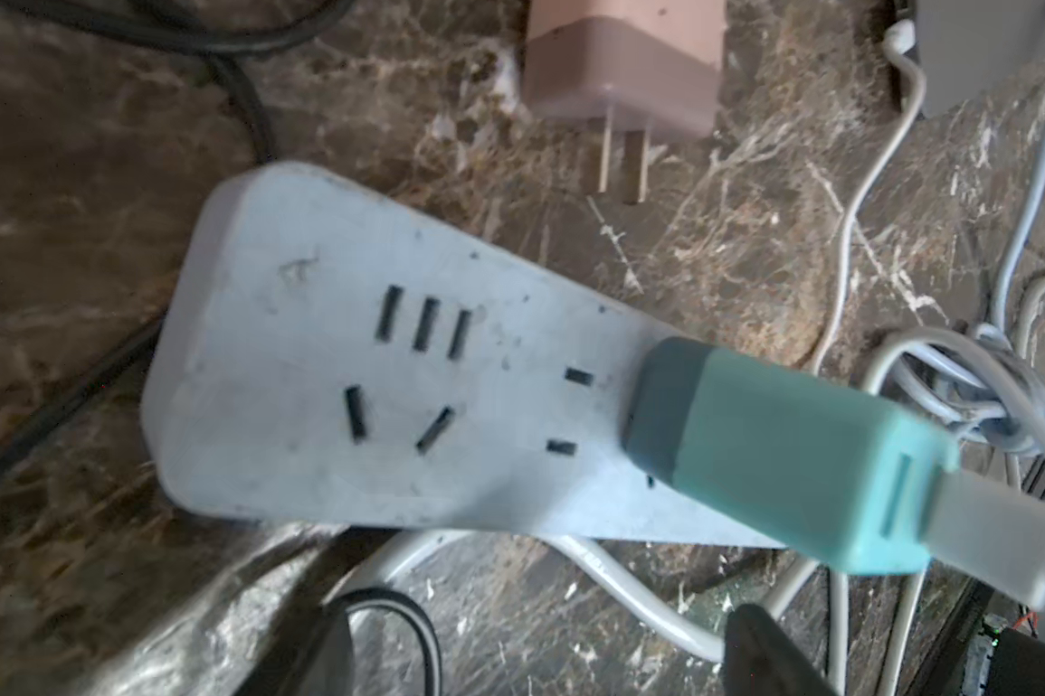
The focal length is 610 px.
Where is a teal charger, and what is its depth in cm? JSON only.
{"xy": [807, 457], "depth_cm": 9.5}
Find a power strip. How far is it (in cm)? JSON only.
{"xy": [385, 378], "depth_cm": 8.9}
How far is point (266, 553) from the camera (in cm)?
11.1
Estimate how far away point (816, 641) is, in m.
0.260
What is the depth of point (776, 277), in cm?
21.2
